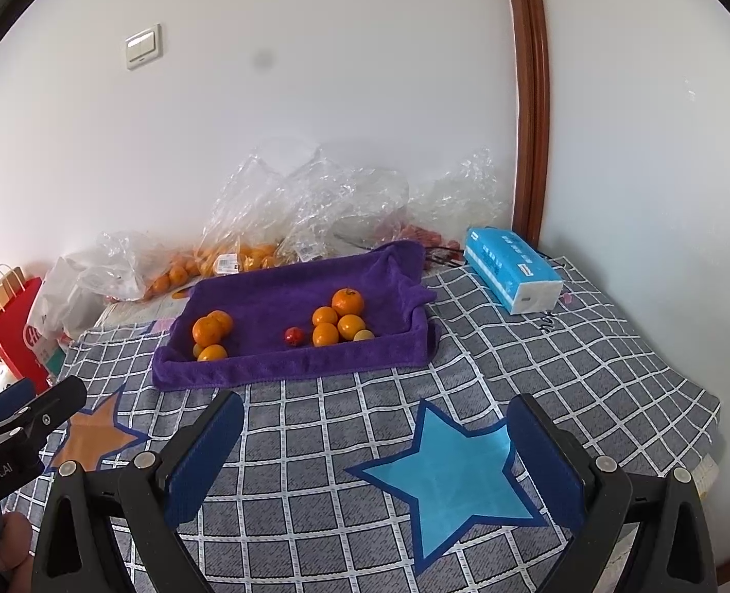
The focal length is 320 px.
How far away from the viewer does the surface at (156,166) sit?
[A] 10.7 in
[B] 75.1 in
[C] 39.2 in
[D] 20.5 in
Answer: [D]
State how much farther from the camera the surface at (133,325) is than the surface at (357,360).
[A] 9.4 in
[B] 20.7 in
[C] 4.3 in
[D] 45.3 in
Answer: [C]
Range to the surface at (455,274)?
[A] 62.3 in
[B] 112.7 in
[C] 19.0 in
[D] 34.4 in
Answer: [C]
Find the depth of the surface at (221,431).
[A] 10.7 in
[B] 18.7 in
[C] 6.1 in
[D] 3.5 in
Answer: [D]
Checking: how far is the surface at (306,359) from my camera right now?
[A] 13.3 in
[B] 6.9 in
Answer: [A]
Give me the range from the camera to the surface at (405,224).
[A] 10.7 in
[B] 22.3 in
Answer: [B]
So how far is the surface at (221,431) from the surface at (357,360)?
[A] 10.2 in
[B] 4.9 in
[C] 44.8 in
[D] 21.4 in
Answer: [A]
